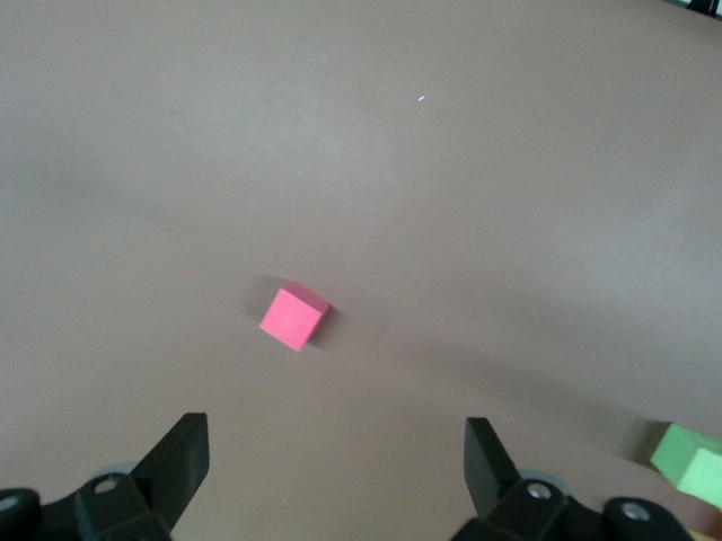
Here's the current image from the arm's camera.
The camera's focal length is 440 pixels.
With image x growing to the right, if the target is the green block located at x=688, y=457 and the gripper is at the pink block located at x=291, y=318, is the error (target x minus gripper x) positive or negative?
Positive
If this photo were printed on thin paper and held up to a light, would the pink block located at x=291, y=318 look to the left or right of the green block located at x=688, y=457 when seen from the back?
Right
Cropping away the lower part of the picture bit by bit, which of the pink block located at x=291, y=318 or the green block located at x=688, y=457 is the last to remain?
The pink block
